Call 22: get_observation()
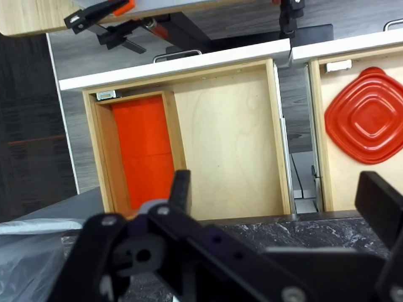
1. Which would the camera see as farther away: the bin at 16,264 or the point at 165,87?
the bin at 16,264
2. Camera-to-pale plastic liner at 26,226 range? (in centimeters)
84.3 cm
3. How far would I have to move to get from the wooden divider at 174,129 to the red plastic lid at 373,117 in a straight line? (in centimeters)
39.7 cm
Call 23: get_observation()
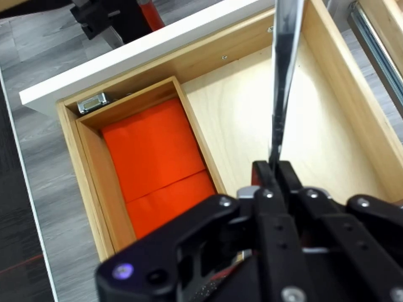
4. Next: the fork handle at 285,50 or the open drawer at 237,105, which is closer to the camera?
the fork handle
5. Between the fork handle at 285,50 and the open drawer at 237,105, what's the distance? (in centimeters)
35.1 cm
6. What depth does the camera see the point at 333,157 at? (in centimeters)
42.9 cm
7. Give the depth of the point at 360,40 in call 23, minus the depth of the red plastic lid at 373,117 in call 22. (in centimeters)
-12.5 cm
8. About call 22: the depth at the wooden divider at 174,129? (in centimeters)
65.4 cm
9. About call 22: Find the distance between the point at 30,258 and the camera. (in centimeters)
102.5 cm
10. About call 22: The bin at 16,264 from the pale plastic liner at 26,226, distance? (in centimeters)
23.0 cm
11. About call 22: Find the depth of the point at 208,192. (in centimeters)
69.0 cm
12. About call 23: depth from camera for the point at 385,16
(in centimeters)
39.1 cm
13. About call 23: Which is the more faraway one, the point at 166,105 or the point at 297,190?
the point at 166,105
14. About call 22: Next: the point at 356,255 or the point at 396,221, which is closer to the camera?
the point at 356,255
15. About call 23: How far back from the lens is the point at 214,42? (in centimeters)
41.7 cm
